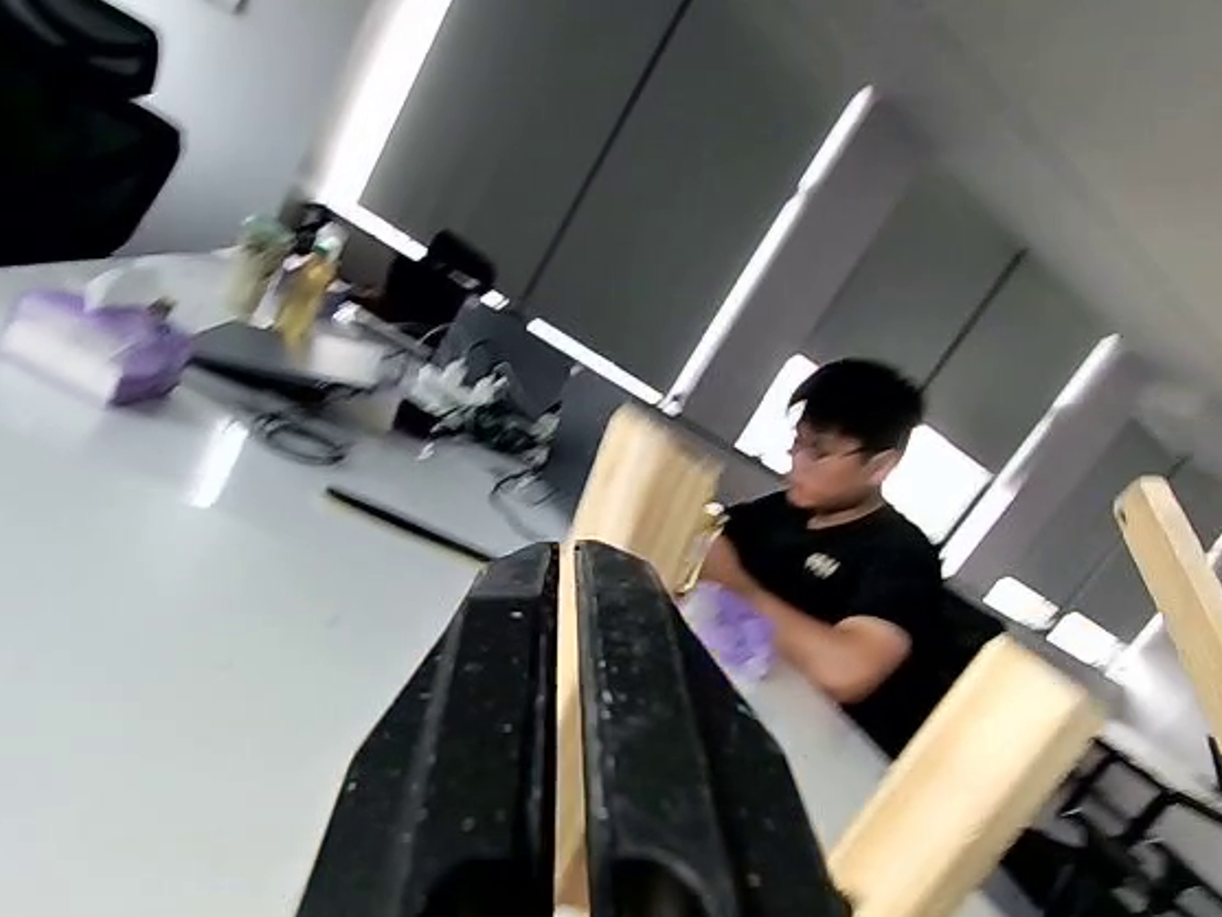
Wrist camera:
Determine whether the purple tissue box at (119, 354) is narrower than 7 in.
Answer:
yep
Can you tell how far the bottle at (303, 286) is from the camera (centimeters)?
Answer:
111.4 cm
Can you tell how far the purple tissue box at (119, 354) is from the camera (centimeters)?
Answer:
56.1 cm
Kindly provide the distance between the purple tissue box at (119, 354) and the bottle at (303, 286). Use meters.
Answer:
0.609 m
